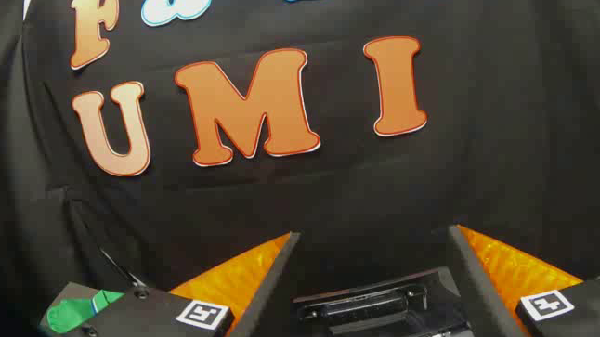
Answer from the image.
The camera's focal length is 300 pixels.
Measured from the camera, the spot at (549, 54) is 0.68m away.
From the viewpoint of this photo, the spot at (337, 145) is 0.83m away.
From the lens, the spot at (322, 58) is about 0.76m away.
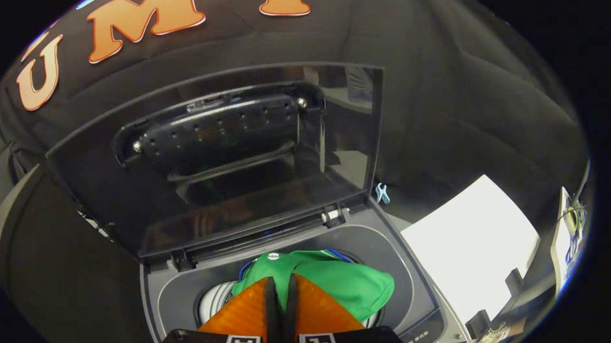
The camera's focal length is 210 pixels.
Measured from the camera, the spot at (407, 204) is 1.14m away.
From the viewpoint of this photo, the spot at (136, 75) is 0.40m away.
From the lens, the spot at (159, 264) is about 0.25m away.
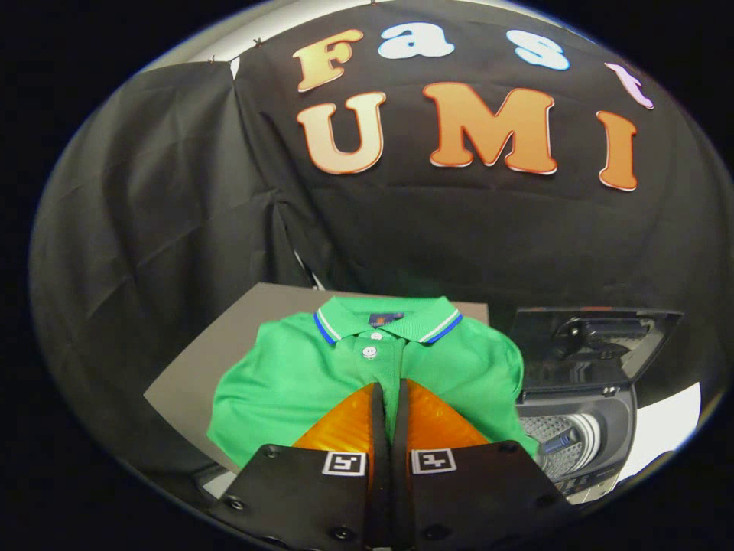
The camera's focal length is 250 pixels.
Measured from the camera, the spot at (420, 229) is 0.76m away.
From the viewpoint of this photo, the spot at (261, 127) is 0.63m away.
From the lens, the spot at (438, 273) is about 0.84m away.
